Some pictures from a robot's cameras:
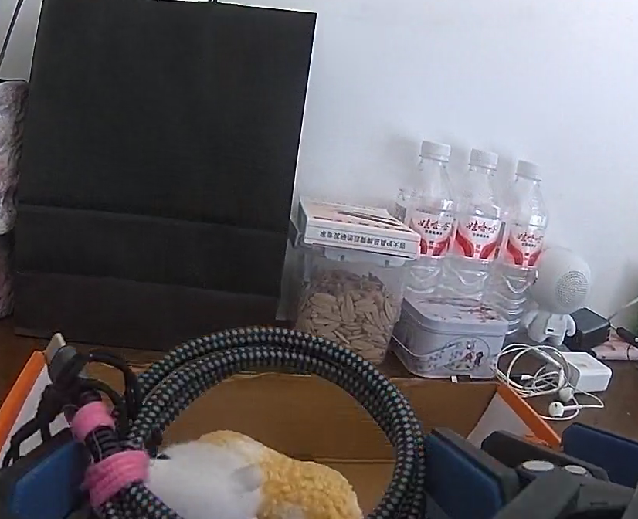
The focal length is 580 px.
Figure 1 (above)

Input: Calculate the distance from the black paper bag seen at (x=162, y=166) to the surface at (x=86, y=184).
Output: 0.072 meters.
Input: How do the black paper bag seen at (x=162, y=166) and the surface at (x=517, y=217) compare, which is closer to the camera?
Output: The black paper bag seen at (x=162, y=166).
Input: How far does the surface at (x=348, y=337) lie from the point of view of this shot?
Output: 0.560 meters.
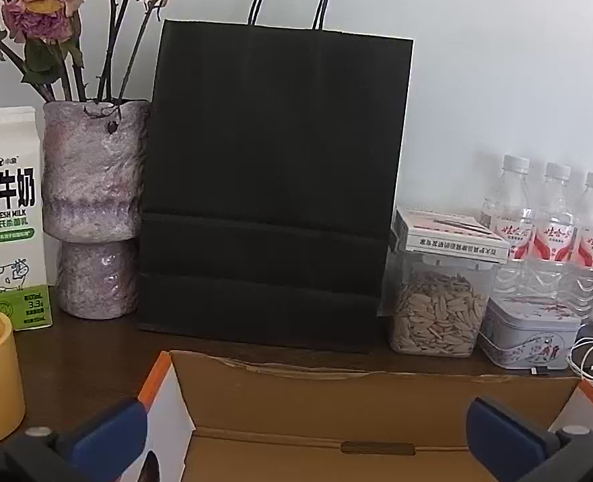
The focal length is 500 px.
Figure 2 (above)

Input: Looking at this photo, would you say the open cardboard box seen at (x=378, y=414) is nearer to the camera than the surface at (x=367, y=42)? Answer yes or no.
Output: Yes.
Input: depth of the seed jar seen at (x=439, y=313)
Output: 0.516 meters.
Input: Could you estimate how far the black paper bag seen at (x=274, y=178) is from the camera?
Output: 0.495 meters.
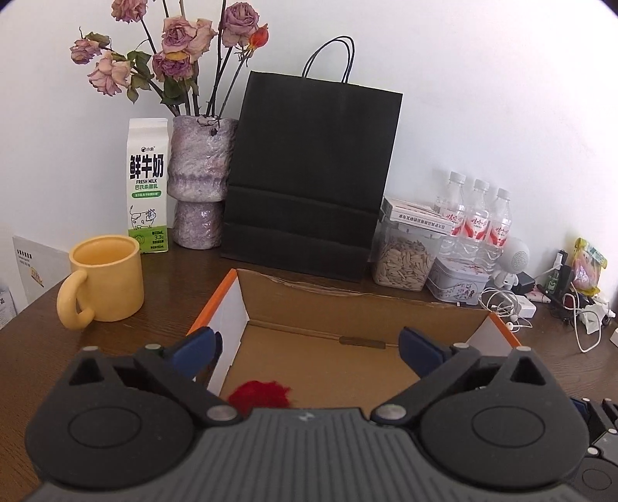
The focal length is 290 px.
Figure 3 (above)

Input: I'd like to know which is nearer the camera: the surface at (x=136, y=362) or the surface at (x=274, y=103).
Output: The surface at (x=136, y=362).
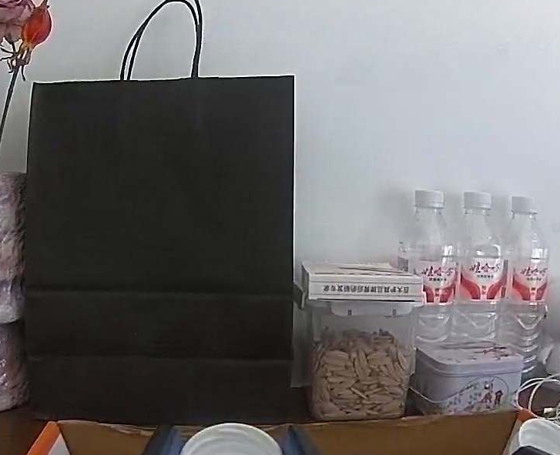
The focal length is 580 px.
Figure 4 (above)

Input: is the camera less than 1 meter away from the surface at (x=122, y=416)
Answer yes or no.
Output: Yes.
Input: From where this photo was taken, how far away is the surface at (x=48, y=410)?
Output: 0.507 meters.
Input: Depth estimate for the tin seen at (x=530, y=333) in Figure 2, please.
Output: 0.503 meters.
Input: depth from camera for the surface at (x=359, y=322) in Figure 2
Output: 0.521 meters.
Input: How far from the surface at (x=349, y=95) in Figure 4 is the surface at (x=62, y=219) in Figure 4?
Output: 0.341 meters.
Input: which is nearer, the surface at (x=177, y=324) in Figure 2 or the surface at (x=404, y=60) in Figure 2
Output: The surface at (x=404, y=60) in Figure 2.
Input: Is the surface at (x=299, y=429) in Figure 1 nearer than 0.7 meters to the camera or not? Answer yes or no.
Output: Yes.
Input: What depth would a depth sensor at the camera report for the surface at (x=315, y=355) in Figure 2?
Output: 0.517 meters.
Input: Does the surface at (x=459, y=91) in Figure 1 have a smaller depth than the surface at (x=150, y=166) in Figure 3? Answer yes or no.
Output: No.
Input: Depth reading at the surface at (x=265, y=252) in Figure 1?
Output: 0.526 meters.
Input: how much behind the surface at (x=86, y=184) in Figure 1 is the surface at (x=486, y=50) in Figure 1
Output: 0.144 meters.
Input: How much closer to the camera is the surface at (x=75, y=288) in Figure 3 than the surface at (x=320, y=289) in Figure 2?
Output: 0.291 meters.
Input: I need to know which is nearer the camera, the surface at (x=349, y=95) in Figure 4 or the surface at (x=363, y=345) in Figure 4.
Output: The surface at (x=363, y=345) in Figure 4.
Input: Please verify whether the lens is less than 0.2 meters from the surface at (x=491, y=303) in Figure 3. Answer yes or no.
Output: No.
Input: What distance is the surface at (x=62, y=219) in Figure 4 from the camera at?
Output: 0.508 meters.
